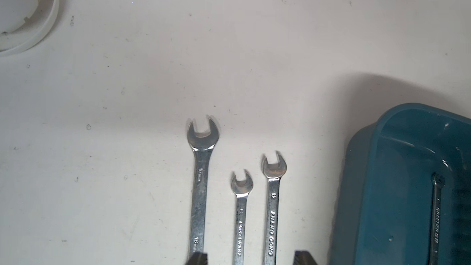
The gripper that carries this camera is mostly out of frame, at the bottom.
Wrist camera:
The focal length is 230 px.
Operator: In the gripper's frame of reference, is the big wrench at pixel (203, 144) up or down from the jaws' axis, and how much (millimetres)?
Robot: Down 30 millimetres.
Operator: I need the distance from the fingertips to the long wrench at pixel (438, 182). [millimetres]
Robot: 283 millimetres.
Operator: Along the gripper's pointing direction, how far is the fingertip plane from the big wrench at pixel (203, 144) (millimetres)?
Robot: 146 millimetres.
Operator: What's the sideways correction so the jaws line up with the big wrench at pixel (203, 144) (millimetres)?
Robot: Left 52 millimetres.
